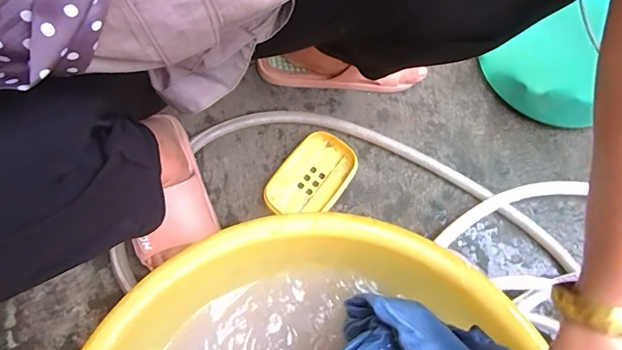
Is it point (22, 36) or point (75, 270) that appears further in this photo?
point (75, 270)

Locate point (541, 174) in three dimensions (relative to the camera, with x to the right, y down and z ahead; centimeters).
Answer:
(35.9, 0.0, 63.7)

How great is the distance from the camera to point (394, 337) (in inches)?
14.97

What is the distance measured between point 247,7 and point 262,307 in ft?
1.20

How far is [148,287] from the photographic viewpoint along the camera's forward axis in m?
0.40

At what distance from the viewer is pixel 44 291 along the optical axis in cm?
50.7

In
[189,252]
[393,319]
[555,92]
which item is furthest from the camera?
[555,92]

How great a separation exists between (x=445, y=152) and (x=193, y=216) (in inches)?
15.50

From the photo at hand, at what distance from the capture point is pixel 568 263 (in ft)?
1.90

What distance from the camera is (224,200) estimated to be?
58.9 centimetres

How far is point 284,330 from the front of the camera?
0.47 meters

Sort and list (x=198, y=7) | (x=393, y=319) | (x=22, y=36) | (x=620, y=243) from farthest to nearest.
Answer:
(x=393, y=319) > (x=620, y=243) > (x=198, y=7) > (x=22, y=36)

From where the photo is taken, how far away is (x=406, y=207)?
0.61 meters

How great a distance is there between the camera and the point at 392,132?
0.65 metres

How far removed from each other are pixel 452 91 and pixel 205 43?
1.878 ft

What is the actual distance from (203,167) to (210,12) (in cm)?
43.6

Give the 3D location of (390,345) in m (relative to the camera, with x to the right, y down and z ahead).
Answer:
(0.075, 0.162, 0.388)

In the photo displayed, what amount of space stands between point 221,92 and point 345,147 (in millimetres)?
300

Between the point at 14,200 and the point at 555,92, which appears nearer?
the point at 14,200

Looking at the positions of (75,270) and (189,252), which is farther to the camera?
(75,270)

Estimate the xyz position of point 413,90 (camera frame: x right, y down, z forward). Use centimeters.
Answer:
(17.2, -14.2, 68.7)

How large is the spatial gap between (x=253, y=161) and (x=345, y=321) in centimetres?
27.0

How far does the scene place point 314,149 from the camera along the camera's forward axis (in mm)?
615
